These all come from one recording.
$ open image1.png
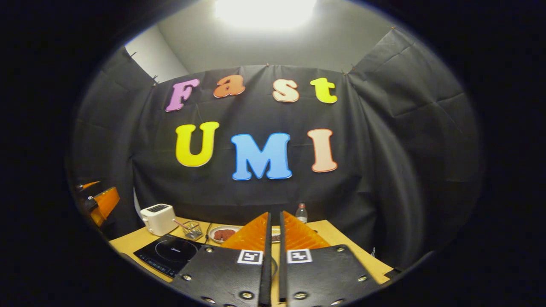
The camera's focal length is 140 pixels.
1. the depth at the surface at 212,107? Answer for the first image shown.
The surface at 212,107 appears at a camera distance of 33.5 inches.
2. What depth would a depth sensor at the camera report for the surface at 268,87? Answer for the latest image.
The surface at 268,87 sits 35.0 inches from the camera.
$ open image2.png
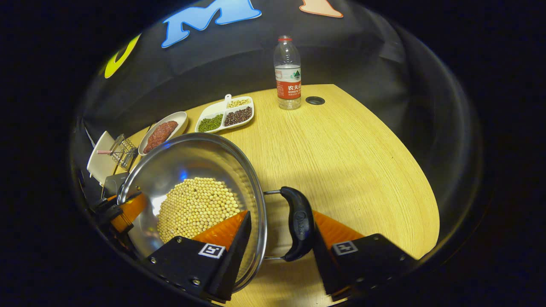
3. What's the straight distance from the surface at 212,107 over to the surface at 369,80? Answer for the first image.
The surface at 369,80 lies at a distance from the surface at 212,107 of about 46.3 inches.
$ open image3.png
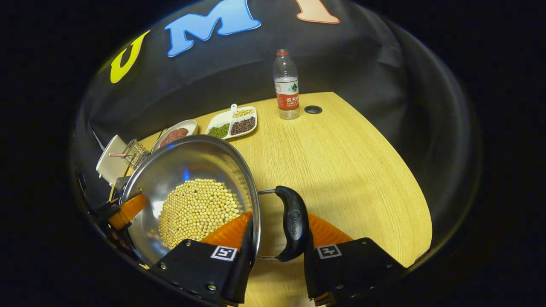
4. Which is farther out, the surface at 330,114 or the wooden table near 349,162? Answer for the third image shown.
Measured from the camera, the farther of the surface at 330,114 and the wooden table near 349,162 is the surface at 330,114.
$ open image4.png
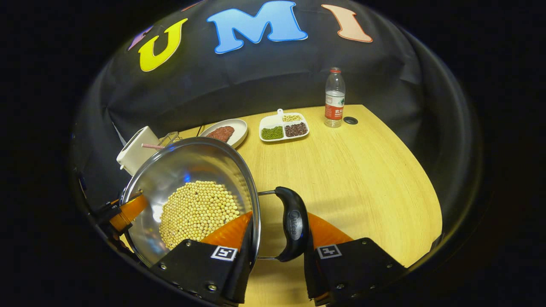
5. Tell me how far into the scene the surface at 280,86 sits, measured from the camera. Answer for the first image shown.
The surface at 280,86 lies at roughly 35.0 inches from the camera.
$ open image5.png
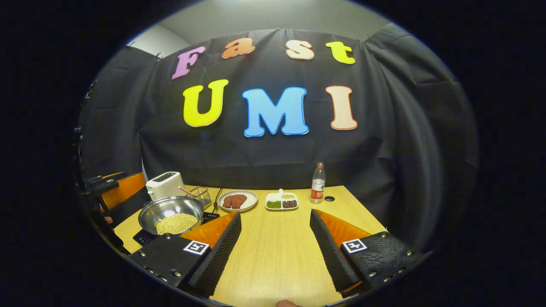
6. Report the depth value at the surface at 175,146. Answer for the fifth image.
The distance between the lens and the surface at 175,146 is 30.3 inches.
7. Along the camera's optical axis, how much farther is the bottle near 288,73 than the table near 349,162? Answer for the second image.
The front-to-back separation from the table near 349,162 back to the bottle near 288,73 is 1.4 inches.
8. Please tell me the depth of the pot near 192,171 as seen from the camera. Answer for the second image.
The distance from the camera to the pot near 192,171 is 8.4 inches.
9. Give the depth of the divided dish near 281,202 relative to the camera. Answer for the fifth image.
As far as I can tell, the divided dish near 281,202 is 25.3 inches from the camera.
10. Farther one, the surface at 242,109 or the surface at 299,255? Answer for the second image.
Comparing how far the surface at 242,109 and the surface at 299,255 are from the camera, the farther is the surface at 242,109.
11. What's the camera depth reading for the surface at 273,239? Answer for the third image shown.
From where the picture was taken, the surface at 273,239 is about 6.6 inches away.
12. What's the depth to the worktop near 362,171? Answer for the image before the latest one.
The z-distance from the camera to the worktop near 362,171 is 10.8 inches.
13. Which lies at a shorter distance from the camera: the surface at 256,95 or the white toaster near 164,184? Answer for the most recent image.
The surface at 256,95 and the white toaster near 164,184 differ in depth, and the closer of them is the white toaster near 164,184.
